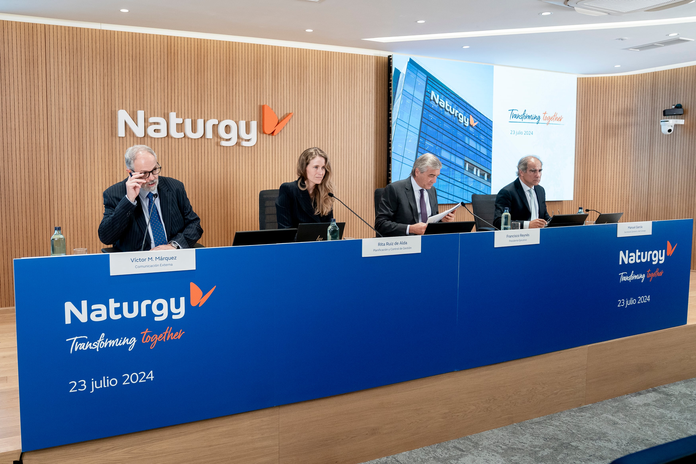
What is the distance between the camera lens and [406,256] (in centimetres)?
253

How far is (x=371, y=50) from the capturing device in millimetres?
6164

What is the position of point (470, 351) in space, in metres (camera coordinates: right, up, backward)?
(0.65, -0.64, -2.73)

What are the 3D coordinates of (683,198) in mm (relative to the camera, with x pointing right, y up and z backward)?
(4550, 460, -6980)

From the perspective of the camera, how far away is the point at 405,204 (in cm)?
358

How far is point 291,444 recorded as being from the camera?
7.59ft

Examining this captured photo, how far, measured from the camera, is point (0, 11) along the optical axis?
4508mm

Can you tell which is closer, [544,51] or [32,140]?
[32,140]

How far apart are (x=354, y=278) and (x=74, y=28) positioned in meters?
4.11

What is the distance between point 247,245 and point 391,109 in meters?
4.38

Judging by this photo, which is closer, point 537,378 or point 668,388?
point 537,378

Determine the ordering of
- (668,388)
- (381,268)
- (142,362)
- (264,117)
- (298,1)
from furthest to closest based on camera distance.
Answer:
(264,117) > (298,1) > (668,388) > (381,268) > (142,362)

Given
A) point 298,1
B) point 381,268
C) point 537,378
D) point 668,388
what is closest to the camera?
point 381,268

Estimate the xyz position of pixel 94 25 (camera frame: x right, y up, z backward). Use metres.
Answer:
(-2.40, 1.95, -4.87)

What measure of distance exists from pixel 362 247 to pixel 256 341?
640 millimetres

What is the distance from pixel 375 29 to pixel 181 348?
4.10m

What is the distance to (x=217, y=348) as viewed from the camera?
82.4 inches

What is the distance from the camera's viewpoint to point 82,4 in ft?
14.1

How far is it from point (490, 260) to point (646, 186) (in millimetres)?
5846

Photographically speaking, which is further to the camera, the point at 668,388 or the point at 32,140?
the point at 32,140

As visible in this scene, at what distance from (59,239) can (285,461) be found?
1.40m

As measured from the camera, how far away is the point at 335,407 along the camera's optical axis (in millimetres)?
2393

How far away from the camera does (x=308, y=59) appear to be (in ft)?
19.1
